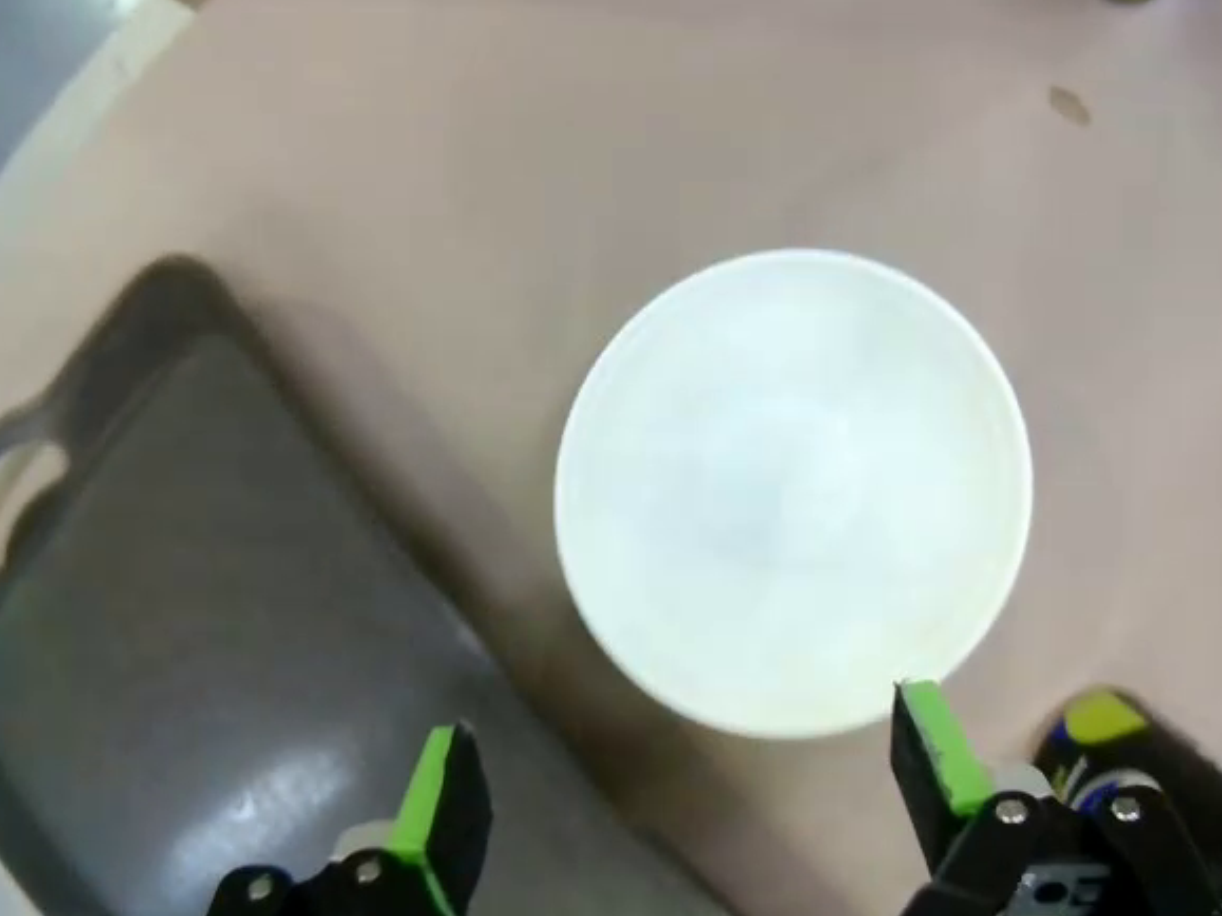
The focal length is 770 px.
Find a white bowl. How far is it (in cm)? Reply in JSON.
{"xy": [794, 465], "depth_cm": 21.1}
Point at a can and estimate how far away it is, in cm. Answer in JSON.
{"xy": [1106, 743], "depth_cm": 18.4}
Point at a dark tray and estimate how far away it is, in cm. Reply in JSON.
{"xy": [216, 661], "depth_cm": 22.8}
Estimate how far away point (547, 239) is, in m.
0.217
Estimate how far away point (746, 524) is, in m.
0.214
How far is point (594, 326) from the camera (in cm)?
21.8
